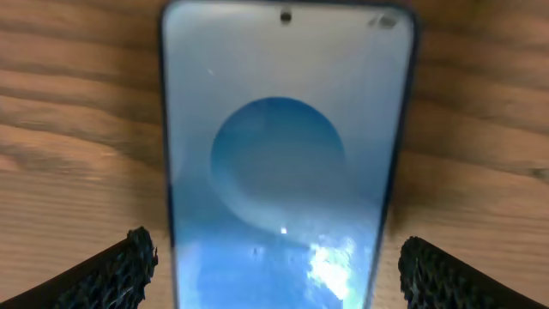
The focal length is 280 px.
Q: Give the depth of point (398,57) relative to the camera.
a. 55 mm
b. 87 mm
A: b
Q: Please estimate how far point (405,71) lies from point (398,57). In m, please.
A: 0.005 m.
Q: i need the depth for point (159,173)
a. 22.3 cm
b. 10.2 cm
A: b
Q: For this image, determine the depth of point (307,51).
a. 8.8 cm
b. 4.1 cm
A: a
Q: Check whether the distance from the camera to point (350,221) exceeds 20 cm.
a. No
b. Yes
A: a
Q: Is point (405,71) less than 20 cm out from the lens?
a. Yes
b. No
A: a
